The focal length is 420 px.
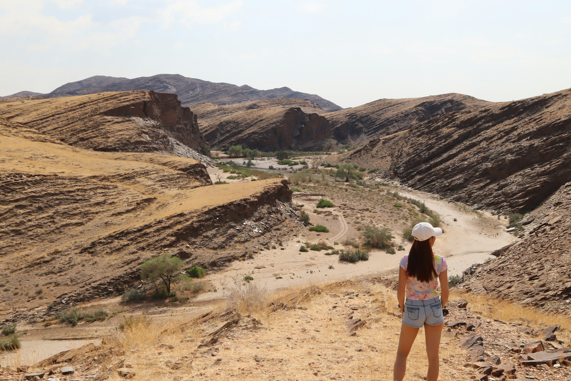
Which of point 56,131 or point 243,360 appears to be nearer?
point 243,360

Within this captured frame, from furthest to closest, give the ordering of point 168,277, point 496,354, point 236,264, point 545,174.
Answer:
point 545,174
point 236,264
point 168,277
point 496,354

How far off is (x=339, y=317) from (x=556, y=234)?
878 cm

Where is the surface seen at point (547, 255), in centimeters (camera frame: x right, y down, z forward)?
(727, 183, 1209)

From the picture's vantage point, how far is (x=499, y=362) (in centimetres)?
533

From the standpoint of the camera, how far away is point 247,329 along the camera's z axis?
720 cm

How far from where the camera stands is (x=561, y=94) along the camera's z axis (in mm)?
38324

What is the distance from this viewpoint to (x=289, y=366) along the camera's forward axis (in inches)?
214

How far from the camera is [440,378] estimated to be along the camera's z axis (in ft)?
15.8

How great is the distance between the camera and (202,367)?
5.67 meters

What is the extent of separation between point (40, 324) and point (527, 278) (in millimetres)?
14028

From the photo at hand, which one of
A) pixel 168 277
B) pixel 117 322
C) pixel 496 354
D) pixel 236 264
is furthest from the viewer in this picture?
pixel 236 264

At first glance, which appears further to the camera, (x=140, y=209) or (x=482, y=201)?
(x=482, y=201)

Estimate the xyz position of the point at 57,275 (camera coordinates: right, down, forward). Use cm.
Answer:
(-841, 312, 1478)

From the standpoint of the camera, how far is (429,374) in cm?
409

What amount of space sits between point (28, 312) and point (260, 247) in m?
9.71

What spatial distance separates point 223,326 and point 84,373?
244cm

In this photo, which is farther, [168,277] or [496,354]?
[168,277]

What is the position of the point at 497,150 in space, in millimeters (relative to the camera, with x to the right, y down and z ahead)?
(17575, -3305, 36314)

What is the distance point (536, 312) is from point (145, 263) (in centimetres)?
1172

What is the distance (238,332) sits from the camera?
707 cm

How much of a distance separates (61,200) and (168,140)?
62.1 ft

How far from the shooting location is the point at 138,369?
5658mm
